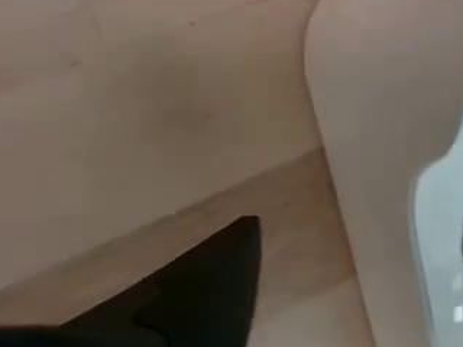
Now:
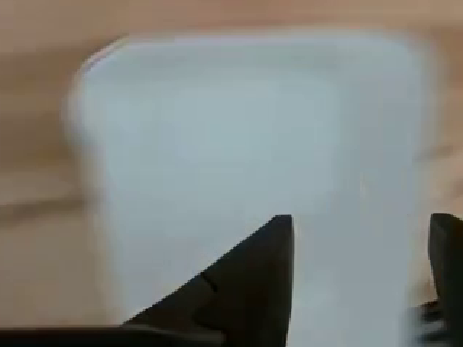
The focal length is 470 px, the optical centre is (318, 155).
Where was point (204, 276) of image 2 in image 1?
on the gripper
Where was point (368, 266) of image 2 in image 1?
out of view
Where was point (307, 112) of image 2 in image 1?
out of view
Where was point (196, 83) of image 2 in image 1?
out of view
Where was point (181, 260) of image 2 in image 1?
out of view
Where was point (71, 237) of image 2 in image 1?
out of view
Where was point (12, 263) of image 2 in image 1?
out of view
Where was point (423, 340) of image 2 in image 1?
out of view
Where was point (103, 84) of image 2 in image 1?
out of view
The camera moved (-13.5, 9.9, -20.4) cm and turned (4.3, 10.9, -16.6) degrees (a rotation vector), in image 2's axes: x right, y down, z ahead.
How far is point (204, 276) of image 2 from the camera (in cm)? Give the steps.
Same point in image 1: it moves with the camera, so can't triangulate
Depth ≈ 7.3 cm
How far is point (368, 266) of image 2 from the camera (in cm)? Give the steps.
Same point in image 1: out of view, so can't triangulate
Depth ≈ 38.3 cm
